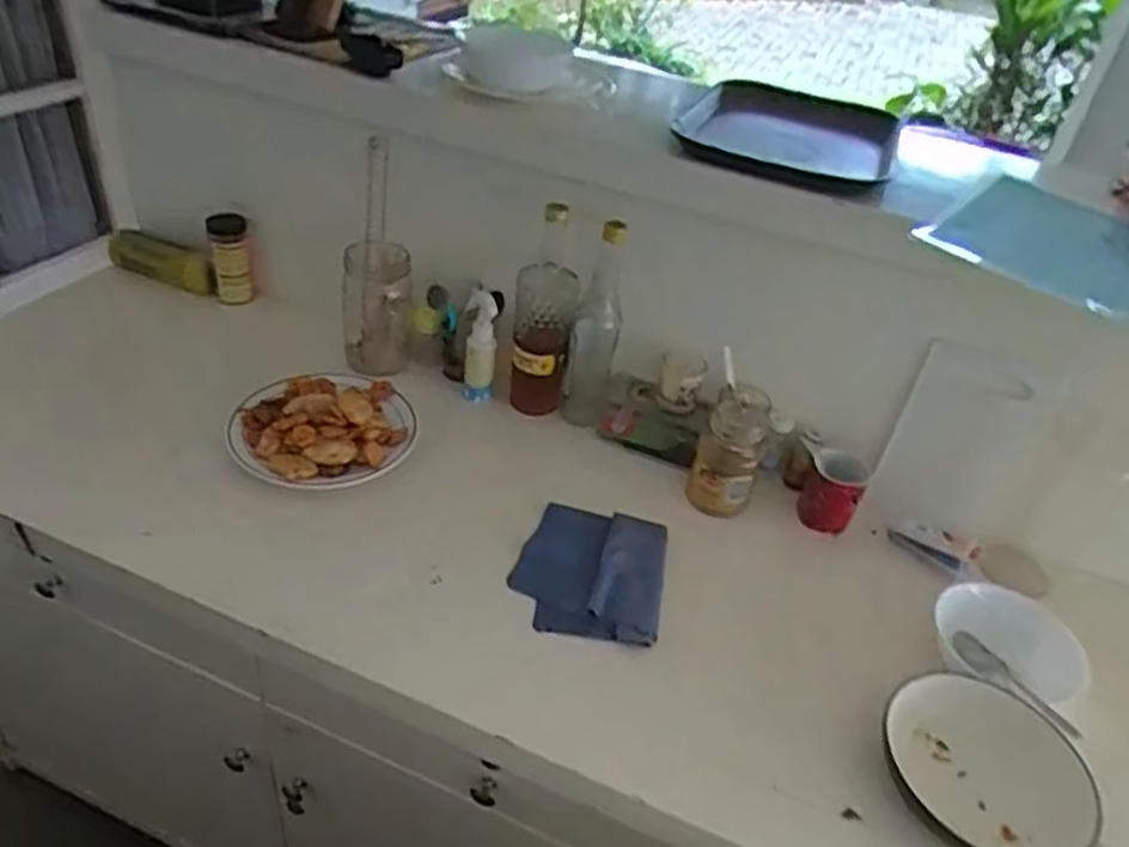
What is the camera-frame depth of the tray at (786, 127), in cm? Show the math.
Edge pixels: (678, 114), (894, 162)
True span parallel to the image plane ≈ 28.1 cm
Span in the image = √((894 - 678)² + (162 - 114)²) = 221 px
Focal length ≈ 800 px
Depth = focal length × true span / span in the image = 800 × 28.1 / 221 = 101.7 cm
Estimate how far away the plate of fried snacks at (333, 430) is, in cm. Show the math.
Edge pixels: (224, 430), (417, 430)
True span parallel to the image plane ≈ 23.3 cm
Span in the image = 417 - 224 = 193 px
Depth = focal length × true span / span in the image = 800 × 23.3 / 193 = 96.6 cm
